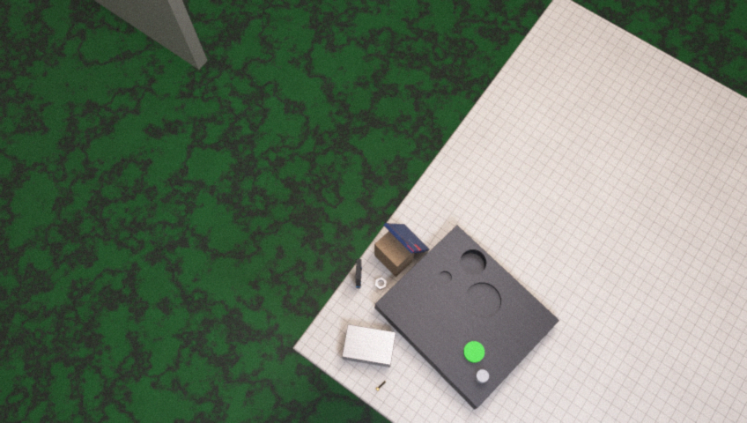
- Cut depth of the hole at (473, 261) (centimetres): 2.2 cm
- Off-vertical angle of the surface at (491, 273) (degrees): 90°
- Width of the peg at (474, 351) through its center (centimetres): 2.9 cm
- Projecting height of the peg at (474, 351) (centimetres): 0.8 cm
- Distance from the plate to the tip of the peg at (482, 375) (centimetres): 1.7 cm
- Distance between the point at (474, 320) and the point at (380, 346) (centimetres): 14.3 cm
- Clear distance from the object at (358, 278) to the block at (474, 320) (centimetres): 3.7 cm
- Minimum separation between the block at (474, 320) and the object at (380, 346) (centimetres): 0.7 cm
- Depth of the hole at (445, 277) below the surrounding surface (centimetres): 0.7 cm
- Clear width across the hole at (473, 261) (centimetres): 4.0 cm
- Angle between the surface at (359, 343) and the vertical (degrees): 90°
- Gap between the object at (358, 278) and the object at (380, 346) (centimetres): 6.2 cm
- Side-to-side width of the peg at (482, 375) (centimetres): 1.7 cm
